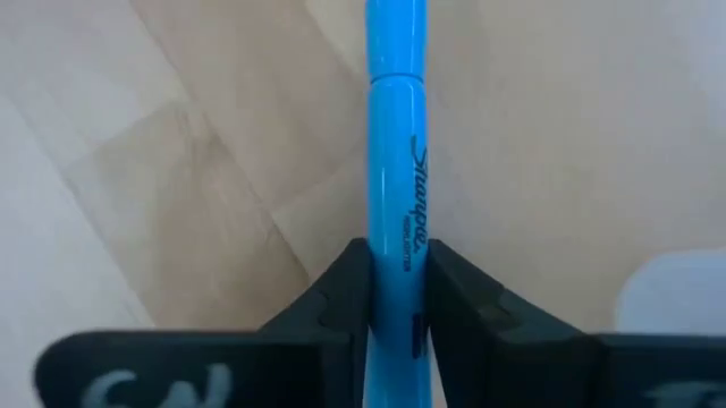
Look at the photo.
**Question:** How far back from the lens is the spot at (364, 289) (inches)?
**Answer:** 3.2 in.

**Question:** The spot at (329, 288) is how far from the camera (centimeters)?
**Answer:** 7.7 cm.

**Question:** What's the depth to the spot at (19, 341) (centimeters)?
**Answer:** 11.1 cm.

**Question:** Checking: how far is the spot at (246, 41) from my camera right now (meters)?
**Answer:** 0.121 m.

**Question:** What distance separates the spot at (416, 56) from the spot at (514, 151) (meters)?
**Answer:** 0.048 m.

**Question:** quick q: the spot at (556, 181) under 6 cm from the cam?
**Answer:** No.

